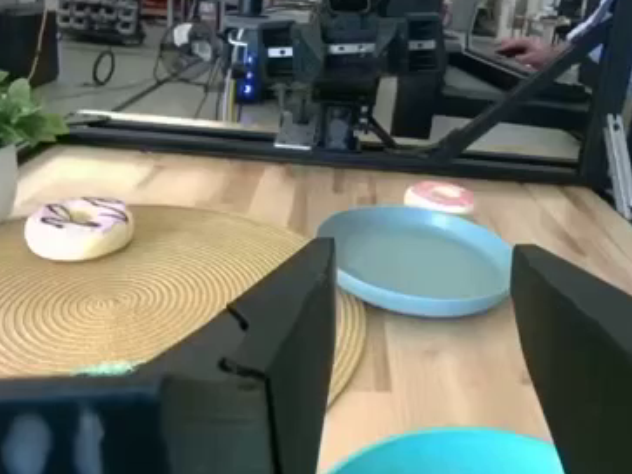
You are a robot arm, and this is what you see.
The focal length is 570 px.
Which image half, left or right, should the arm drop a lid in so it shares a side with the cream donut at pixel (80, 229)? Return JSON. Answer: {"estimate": "left"}
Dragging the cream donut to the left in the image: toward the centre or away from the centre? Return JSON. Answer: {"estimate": "away from the centre"}
